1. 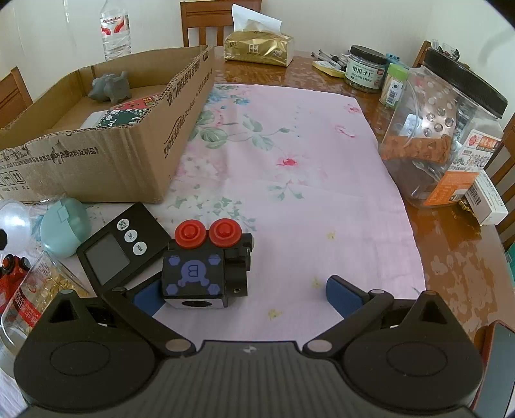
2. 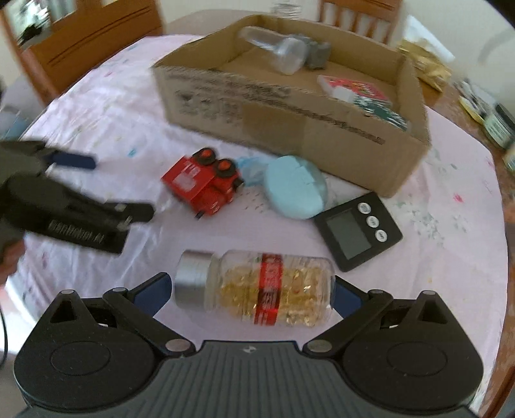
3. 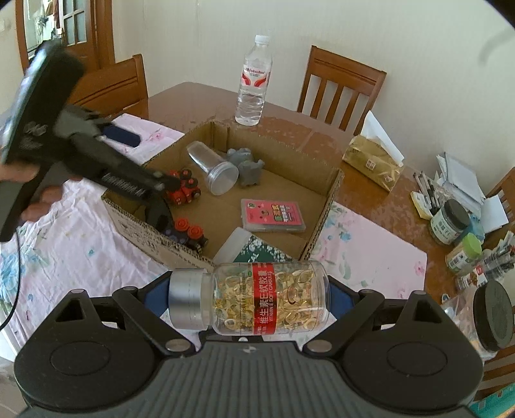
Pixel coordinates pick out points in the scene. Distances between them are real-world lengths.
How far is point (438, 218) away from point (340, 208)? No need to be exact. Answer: 9 inches
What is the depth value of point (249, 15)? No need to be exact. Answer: 37 inches
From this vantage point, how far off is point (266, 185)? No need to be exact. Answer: 16 inches
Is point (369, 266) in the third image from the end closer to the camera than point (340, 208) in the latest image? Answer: Yes
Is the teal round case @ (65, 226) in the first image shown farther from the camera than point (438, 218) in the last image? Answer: No
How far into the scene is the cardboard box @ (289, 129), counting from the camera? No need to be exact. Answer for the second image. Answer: 7 inches
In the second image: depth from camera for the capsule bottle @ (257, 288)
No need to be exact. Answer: 5 inches
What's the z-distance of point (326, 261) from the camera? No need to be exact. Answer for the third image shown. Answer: 13 inches
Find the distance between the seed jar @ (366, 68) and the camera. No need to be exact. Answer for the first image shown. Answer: 12 inches
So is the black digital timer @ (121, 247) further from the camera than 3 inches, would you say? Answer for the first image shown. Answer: Yes
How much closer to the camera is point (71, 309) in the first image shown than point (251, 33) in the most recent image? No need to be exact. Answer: 37 inches
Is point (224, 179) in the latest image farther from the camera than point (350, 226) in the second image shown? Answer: Yes
